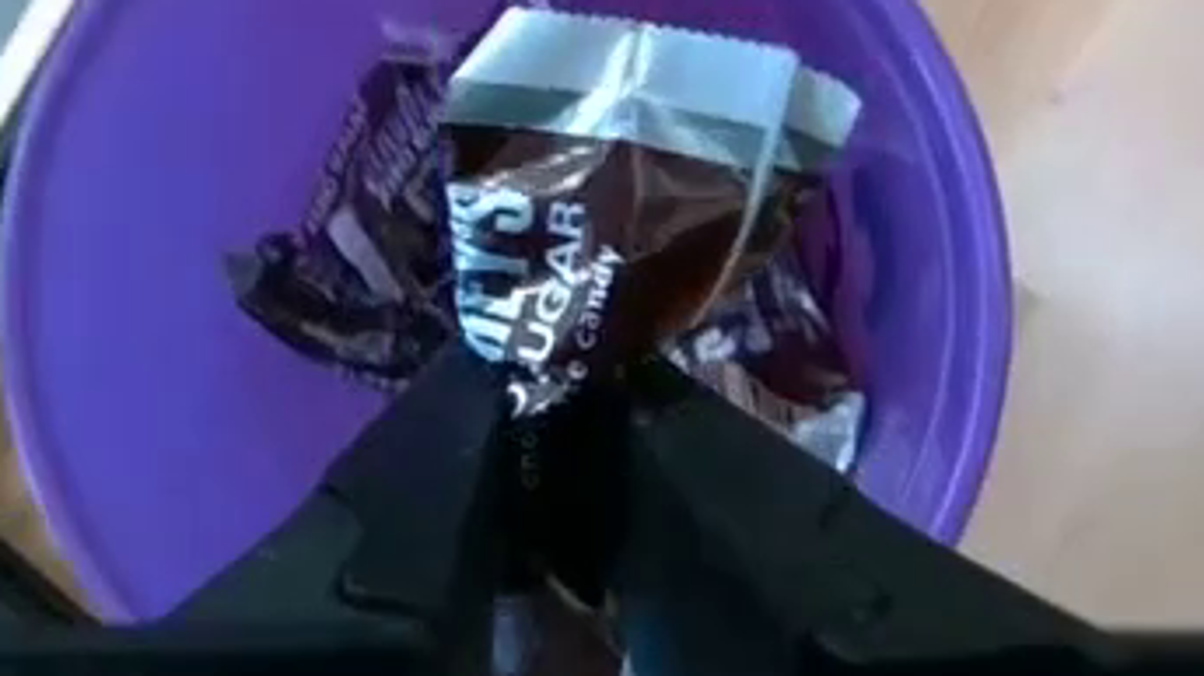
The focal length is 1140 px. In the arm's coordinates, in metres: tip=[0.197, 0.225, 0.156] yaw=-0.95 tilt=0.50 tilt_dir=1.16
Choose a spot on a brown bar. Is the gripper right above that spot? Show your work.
Brown bar: pixel (596, 236)
Going straight down, the gripper lands at: (552, 390)
Error right in the image ~ 0.007 m
Error up in the image ~ 0.015 m
Image right, in the arm's axes = (cos(yaw), sin(yaw)) = (cos(-0.95), sin(-0.95)) = (0.582, -0.813)
Image up, in the arm's axes = (-sin(yaw), cos(yaw)) = (0.813, 0.582)
Move = error right * image right + error up * image up = 0.007 * (0.582, -0.813) + 0.015 * (0.813, 0.582) = (0.016, 0.003) m
Goal = tip + move = (0.197, 0.225) + (0.016, 0.003) = (0.213, 0.228) m
Length of the move = sqrt(0.016**2 + 0.003**2) = 0.016 m
Lined up (within 0.02 m)? 0.016 < 0.02, so yes
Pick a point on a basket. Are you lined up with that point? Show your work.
Basket: pixel (127, 183)
Going straight down, the gripper lands at: (552, 390)
Error right in the image ~ -0.086 m
Error up in the image ~ 0.028 m
Image right, in the arm's axes = (cos(yaw), sin(yaw)) = (cos(-0.95), sin(-0.95)) = (0.582, -0.813)
Image up, in the arm's axes = (-sin(yaw), cos(yaw)) = (0.813, 0.582)
Move = error right * image right + error up * image up = -0.086 * (0.582, -0.813) + 0.028 * (0.813, 0.582) = (-0.027, 0.086) m
Goal = tip + move = (0.197, 0.225) + (-0.027, 0.086) = (0.170, 0.311) m
Length of the move = sqrt((-0.027)**2 + 0.086**2) = 0.090 m
Lined up (within 0.02 m)? 0.090 >= 0.02, so no
